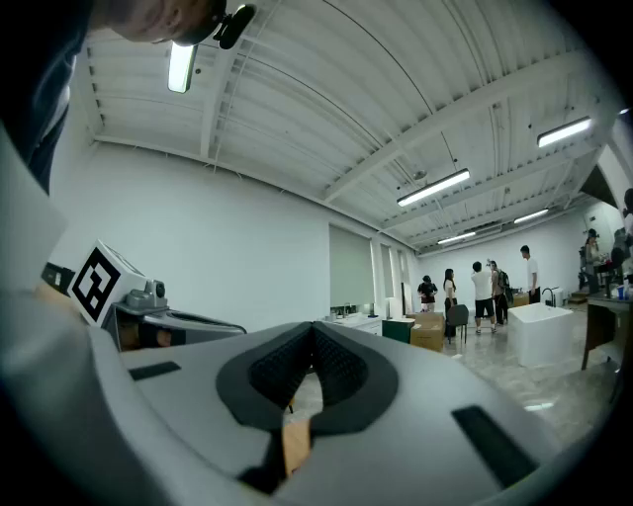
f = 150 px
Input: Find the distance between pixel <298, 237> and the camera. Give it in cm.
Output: 226.4 centimetres, roughly.
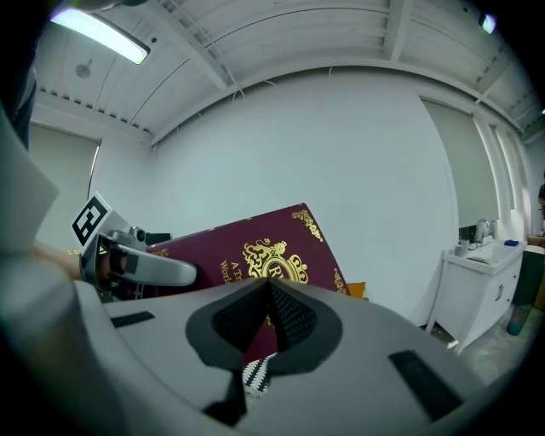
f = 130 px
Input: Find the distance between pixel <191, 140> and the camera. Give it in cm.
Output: 149.3 centimetres, roughly.
